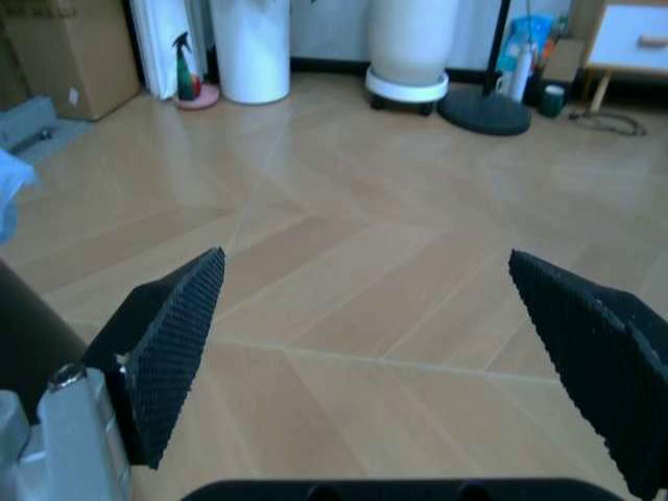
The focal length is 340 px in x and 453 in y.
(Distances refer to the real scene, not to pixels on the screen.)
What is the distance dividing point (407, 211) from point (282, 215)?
393 millimetres

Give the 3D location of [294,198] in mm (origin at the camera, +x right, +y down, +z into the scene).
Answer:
(-120, -131, 1099)

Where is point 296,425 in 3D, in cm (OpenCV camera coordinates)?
(-6.2, 23.2, 60.5)

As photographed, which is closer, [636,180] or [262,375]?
[262,375]

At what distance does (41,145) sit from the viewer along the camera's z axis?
128.5 cm

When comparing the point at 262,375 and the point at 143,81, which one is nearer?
the point at 262,375

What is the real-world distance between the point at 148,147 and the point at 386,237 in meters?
0.973

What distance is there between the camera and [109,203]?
1.046 metres

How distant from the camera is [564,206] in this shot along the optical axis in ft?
3.680

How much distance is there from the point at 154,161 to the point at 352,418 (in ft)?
3.412

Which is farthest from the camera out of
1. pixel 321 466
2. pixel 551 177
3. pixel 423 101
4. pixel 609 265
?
pixel 423 101

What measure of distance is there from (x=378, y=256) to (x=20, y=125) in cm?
134.0

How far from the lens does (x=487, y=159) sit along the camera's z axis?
133.1 centimetres

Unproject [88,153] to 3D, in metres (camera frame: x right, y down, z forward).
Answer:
(-0.917, -0.278, 1.259)

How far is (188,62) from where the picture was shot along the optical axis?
1591 mm

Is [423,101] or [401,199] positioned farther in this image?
[423,101]

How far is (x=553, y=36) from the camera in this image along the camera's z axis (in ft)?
5.835

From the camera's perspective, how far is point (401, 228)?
101.2 cm

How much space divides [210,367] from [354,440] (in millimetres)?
303

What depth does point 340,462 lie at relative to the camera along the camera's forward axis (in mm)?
568

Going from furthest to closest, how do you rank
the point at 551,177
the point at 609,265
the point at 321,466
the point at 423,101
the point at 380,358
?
the point at 423,101, the point at 551,177, the point at 609,265, the point at 380,358, the point at 321,466

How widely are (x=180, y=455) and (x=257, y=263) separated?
0.402 metres

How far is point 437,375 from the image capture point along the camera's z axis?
684mm
